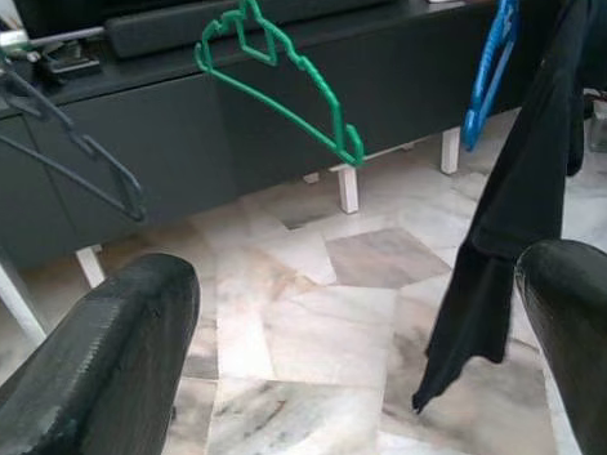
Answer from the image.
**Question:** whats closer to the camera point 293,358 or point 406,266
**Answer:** point 293,358

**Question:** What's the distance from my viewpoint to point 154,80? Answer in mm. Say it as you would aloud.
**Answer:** one thousand forty-five millimetres

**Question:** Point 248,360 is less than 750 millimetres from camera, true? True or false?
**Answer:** false

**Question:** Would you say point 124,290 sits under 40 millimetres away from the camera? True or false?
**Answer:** false

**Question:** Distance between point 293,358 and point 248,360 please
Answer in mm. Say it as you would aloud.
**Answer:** ninety-six millimetres

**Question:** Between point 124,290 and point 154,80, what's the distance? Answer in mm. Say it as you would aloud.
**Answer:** one thousand forty-three millimetres

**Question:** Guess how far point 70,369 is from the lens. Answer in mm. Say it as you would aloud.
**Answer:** sixty-four millimetres

